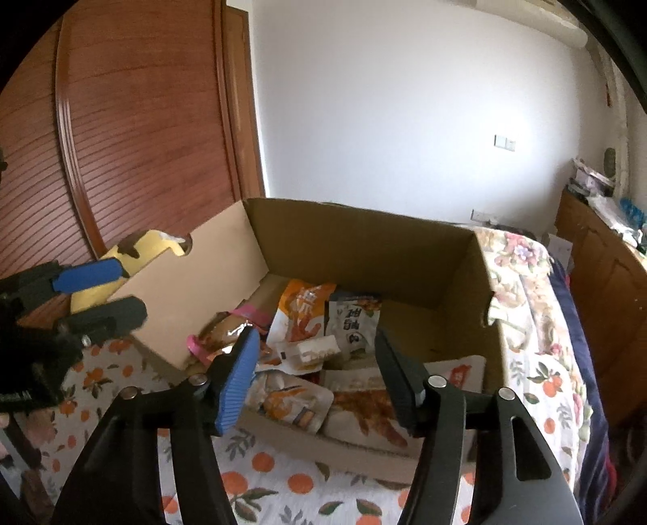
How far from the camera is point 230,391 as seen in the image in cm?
7.4

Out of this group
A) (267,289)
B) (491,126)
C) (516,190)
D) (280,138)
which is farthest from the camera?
(280,138)

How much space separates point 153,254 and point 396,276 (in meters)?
0.543

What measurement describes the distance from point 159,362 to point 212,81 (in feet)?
3.558

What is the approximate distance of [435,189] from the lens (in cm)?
163.4

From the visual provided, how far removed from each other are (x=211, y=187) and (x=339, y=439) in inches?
40.43

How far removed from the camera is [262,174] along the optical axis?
2048mm

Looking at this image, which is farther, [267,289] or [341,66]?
[341,66]

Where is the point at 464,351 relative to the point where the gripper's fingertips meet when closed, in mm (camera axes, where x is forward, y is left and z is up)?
(40, -118, -32)

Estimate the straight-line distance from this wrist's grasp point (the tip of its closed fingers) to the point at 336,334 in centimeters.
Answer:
14.9

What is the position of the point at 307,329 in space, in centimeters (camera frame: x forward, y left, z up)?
(27.6, 1.1, -7.0)

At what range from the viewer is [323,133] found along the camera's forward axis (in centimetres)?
172.8

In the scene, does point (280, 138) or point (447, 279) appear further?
point (280, 138)

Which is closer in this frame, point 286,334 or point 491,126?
point 286,334

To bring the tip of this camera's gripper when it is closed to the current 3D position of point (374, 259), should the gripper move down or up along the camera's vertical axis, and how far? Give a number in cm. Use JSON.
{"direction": "up", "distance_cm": 4.6}

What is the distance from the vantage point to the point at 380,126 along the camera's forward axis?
1.535 metres

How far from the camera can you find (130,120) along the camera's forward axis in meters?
0.513

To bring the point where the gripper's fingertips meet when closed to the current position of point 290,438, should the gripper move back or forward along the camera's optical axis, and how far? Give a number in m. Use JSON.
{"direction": "back", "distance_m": 0.018}

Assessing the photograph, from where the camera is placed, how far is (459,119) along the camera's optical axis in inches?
49.87

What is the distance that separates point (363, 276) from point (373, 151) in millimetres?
1644

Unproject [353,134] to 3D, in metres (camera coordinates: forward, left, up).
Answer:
(1.646, -0.269, 0.990)

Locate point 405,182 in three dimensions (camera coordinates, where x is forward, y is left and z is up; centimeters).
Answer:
(170.6, -65.8, 63.9)

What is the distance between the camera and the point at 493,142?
123.7 centimetres

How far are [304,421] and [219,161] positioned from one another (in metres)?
1.053

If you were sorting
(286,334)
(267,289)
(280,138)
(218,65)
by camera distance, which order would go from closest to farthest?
(286,334), (267,289), (218,65), (280,138)

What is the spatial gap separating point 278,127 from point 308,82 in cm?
47.0

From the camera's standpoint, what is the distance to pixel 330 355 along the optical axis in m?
0.230
